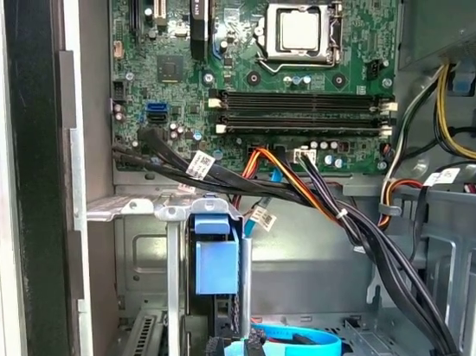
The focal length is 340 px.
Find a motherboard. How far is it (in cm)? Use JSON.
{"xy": [235, 77], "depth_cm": 29.1}
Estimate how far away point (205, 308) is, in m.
0.175
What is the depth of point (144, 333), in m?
0.283
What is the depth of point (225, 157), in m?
0.297
